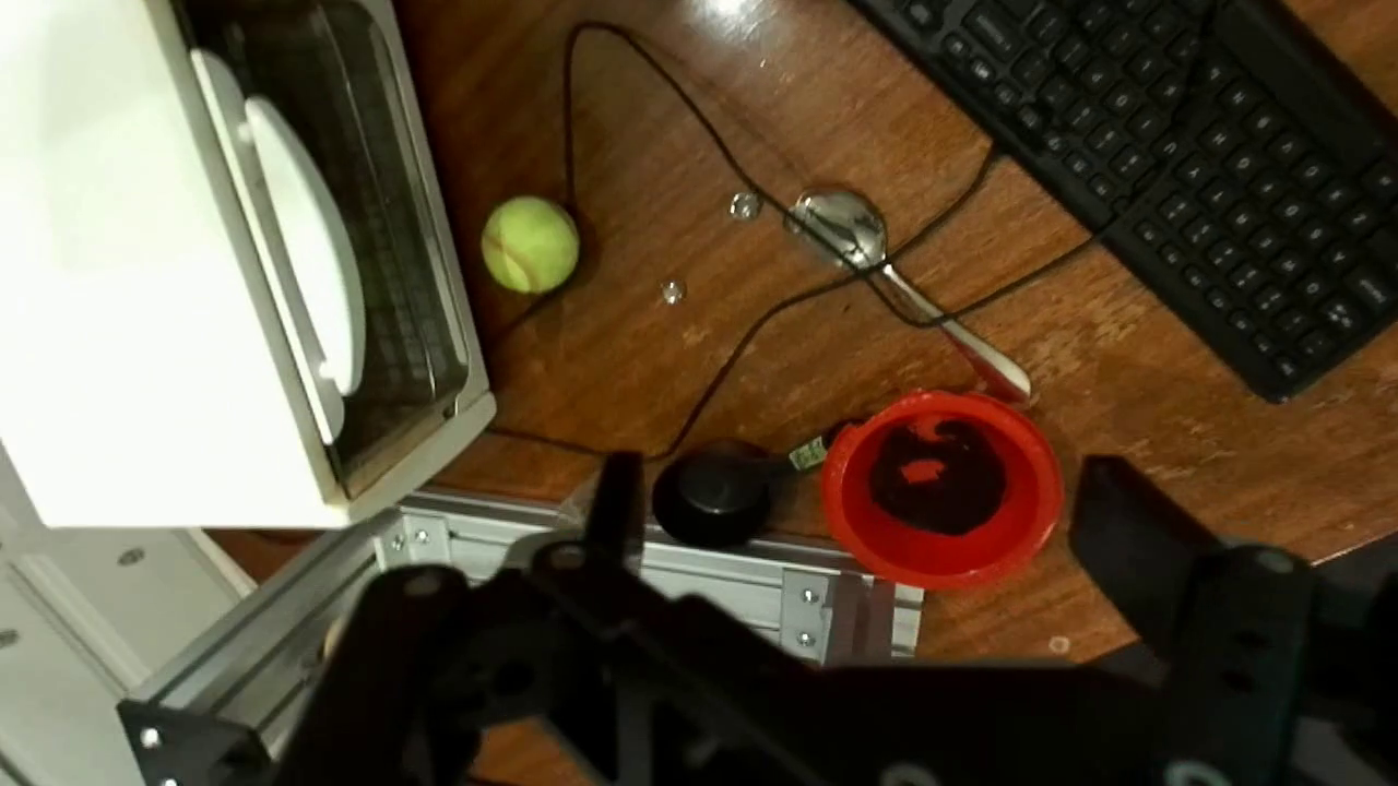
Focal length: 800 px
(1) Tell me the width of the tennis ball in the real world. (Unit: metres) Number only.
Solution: 0.062
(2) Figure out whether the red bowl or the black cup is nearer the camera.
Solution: red bowl
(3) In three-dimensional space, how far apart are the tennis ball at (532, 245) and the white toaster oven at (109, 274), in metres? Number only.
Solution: 0.221
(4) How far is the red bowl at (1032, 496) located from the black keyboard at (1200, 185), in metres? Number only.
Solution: 0.204
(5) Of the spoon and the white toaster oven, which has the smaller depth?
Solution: white toaster oven
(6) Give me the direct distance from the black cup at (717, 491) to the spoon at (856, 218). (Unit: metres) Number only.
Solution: 0.231
